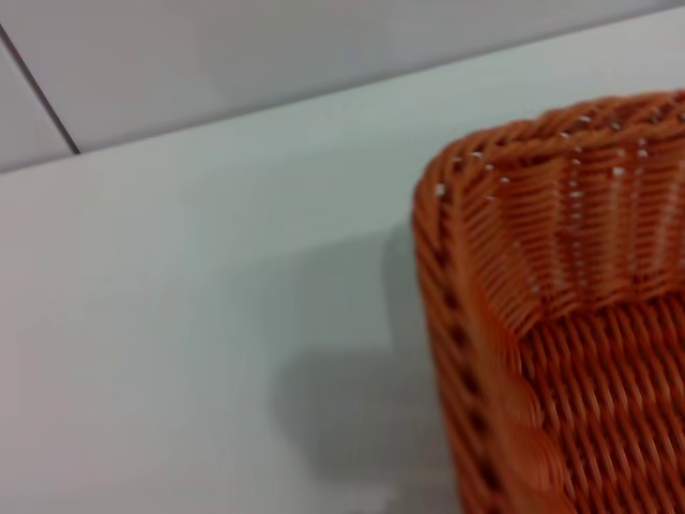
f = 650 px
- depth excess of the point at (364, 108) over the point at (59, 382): 8.8 cm.
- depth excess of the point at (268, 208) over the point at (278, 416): 7.6 cm.
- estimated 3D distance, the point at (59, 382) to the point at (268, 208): 15.8 cm.
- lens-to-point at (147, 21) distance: 39.6 cm.
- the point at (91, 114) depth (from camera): 44.6 cm.
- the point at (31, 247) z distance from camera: 42.2 cm.
